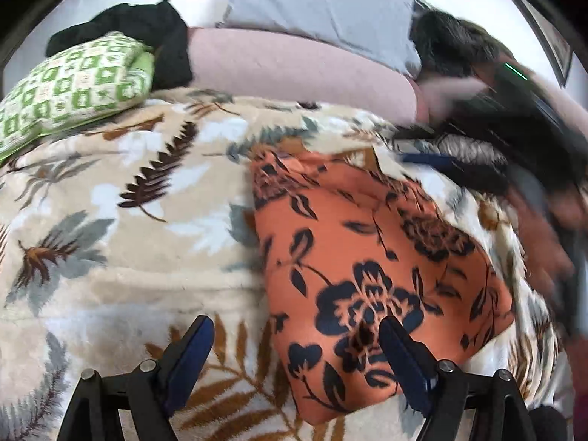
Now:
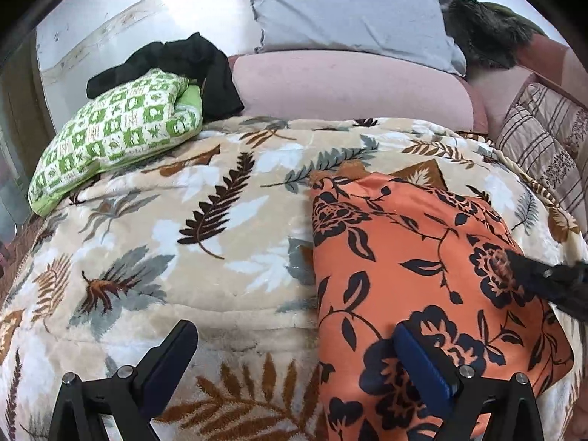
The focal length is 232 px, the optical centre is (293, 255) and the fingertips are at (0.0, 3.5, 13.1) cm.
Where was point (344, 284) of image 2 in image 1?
[289, 239]
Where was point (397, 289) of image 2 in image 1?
[339, 243]
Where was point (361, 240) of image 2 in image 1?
[303, 203]
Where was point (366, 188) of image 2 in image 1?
[305, 165]
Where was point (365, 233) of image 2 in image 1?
[306, 198]
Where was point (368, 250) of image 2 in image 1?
[310, 211]
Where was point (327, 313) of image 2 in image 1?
[274, 266]
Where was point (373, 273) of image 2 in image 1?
[316, 230]
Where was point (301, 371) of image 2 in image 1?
[251, 330]
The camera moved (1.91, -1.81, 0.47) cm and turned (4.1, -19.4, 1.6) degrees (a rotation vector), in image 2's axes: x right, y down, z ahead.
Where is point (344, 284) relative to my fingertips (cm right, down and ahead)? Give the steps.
Same point in image 1: (289, 239)
Lens distortion: small
With the camera's turn undone = (289, 239) rotated by (-4.1, 19.4, -1.6) degrees = (370, 254)
Shift in y = 254 - 284 = -30 px
Pixels from centre = 254 - 255 = -1 px
Depth = (focal length · move down - pixels from centre · move ahead) / shift = (232 · (-1.81) - (-1) · 0.47) / (-30) = (-419.92 - (-0.47)) / (-30) = -419.45 / (-30) = 14.0 cm
Right of the camera = (x - centre x) · depth / focal length = (344 - 293) · 14.0 / 232 = 3.1 cm
Down from the camera = (y - centre y) · depth / focal length = (284 - 255) · 14.0 / 232 = 1.8 cm
Offset = (right, down, depth) - fingertips = (3.1, 1.8, 14.0) - (0.0, 3.5, 13.1) = (3.1, -1.7, 0.9) cm
Is that point where the fingertips would close? maybe
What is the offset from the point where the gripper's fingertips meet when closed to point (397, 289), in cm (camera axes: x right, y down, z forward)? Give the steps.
Same point in image 1: (339, 243)
Lens distortion: too large to triangulate
Depth by eye ≈ 13.2 cm
Right of the camera ≈ 6.4 cm
Down from the camera ≈ 2.1 cm
Offset = (right, down, depth) - fingertips = (6.4, 2.1, 13.2) - (0.0, 3.5, 13.1) = (6.4, -1.4, 0.1) cm
Is that point where the fingertips would close? no
